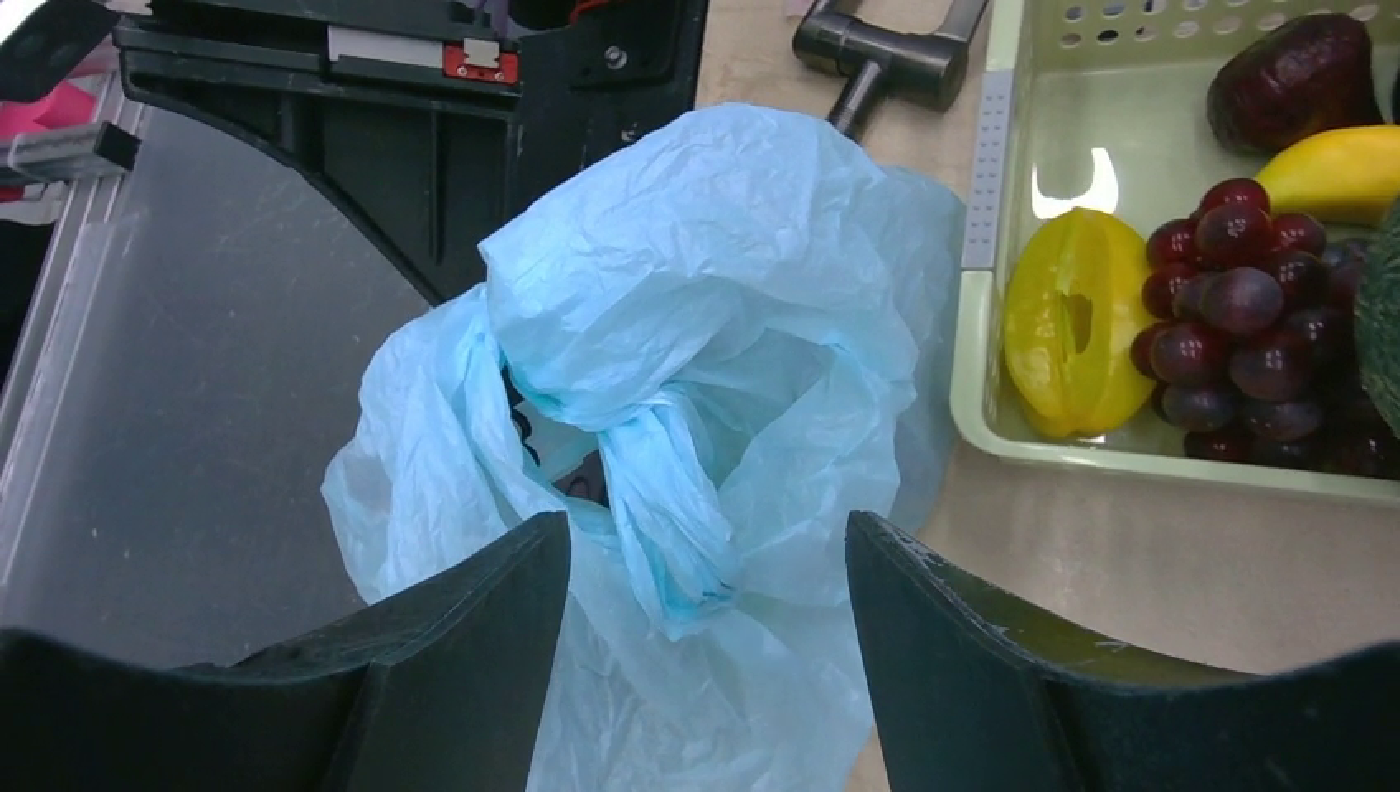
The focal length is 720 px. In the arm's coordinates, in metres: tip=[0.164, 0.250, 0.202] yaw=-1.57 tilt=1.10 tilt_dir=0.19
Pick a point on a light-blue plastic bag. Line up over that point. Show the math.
Light-blue plastic bag: pixel (712, 306)
Going straight down, the gripper lands at: (717, 535)
Offset right in the picture ≈ 0.001 m
Offset up in the picture ≈ 0.050 m
Picture right, in the arm's axes = (cos(yaw), sin(yaw)) = (cos(-1.57), sin(-1.57)) = (0.001, -1.000)
Picture up, in the arm's axes = (-sin(yaw), cos(yaw)) = (1.000, 0.001)
Move = offset right · picture right + offset up · picture up = 0.001 · (0.001, -1.000) + 0.050 · (1.000, 0.001) = (0.050, -0.001) m
New position = tip + move = (0.164, 0.250) + (0.050, -0.001) = (0.214, 0.249) m
Distance to move = √(0.050² + (-0.001)²) = 0.050 m
Lined up to begin with (within 0.02 m)? 0.050 ≥ 0.02, so no
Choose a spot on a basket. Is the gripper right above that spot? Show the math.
Basket: pixel (1095, 139)
Going straight down, the gripper lands at: (717, 535)
Offset right in the picture ≈ 0.119 m
Offset up in the picture ≈ 0.189 m
Picture right, in the arm's axes = (cos(yaw), sin(yaw)) = (cos(-1.57), sin(-1.57)) = (0.001, -1.000)
Picture up, in the arm's axes = (-sin(yaw), cos(yaw)) = (1.000, 0.001)
Move = offset right · picture right + offset up · picture up = 0.119 · (0.001, -1.000) + 0.189 · (1.000, 0.001) = (0.189, -0.119) m
New position = tip + move = (0.164, 0.250) + (0.189, -0.119) = (0.353, 0.131) m
Distance to move = √(0.189² + (-0.119)²) = 0.223 m
Lined up (within 0.02 m)? 0.223 ≥ 0.02, so no
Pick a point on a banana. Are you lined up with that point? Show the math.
Banana: pixel (1329, 180)
Going straight down, the gripper lands at: (717, 535)
Offset right in the picture ≈ 0.187 m
Offset up in the picture ≈ 0.135 m
Picture right, in the arm's axes = (cos(yaw), sin(yaw)) = (cos(-1.57), sin(-1.57)) = (0.001, -1.000)
Picture up, in the arm's axes = (-sin(yaw), cos(yaw)) = (1.000, 0.001)
Move = offset right · picture right + offset up · picture up = 0.187 · (0.001, -1.000) + 0.135 · (1.000, 0.001) = (0.135, -0.187) m
New position = tip + move = (0.164, 0.250) + (0.135, -0.187) = (0.299, 0.063) m
Distance to move = √(0.135² + (-0.187)²) = 0.231 m
Lined up (within 0.02 m)? 0.231 ≥ 0.02, so no
